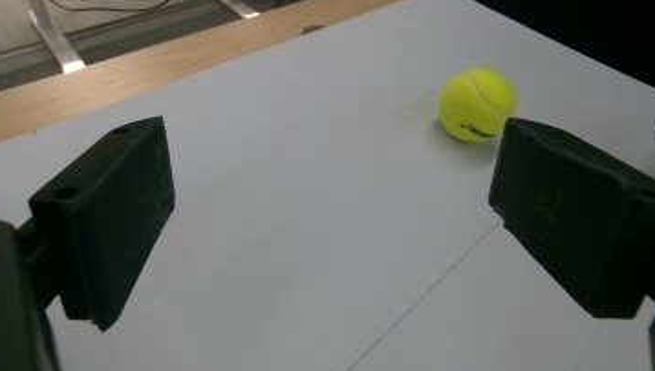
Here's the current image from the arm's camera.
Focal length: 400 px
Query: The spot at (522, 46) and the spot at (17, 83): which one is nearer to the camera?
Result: the spot at (522, 46)
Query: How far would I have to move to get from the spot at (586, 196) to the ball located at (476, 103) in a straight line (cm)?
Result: approx. 28.4cm
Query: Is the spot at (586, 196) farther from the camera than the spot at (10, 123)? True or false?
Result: false
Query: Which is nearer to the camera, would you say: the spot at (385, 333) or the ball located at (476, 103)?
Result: the spot at (385, 333)
